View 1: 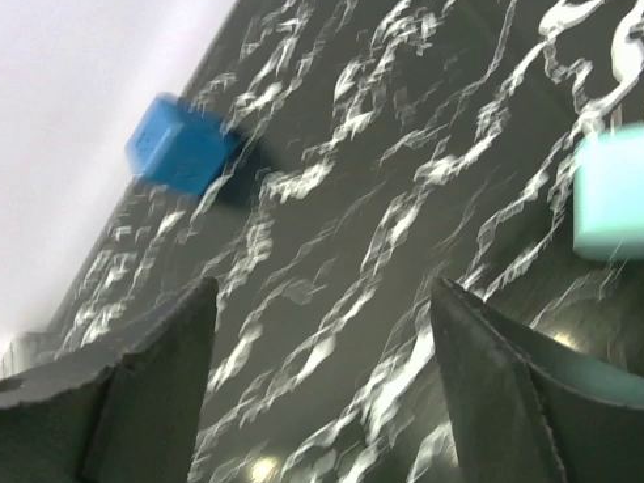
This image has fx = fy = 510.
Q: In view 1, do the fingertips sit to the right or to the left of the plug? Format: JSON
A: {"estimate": "left"}
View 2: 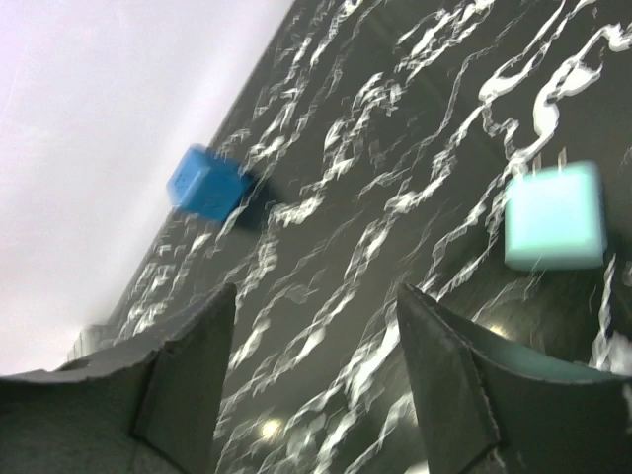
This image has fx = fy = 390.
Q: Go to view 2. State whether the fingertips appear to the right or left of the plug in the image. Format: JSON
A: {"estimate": "left"}
